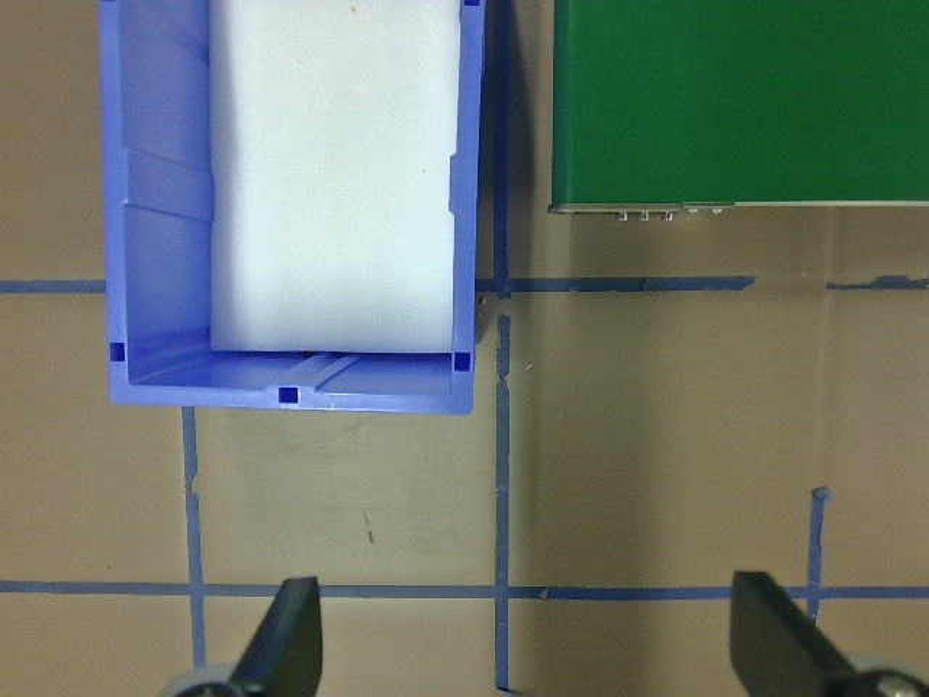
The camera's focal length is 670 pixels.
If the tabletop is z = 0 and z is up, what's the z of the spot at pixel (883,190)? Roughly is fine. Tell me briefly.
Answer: It's 3 inches up.
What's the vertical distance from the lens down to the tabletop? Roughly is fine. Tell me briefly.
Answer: It's 20 inches up.
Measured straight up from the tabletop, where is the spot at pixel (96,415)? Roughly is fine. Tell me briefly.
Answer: Its height is 0 inches.
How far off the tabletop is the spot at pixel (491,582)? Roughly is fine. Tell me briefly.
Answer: It's 0 inches up.
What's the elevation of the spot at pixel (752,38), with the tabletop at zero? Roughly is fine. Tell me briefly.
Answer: It's 3 inches up.
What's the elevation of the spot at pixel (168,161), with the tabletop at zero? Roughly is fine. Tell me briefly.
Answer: Its height is 3 inches.
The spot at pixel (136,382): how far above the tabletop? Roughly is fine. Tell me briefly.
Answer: Its height is 5 inches.
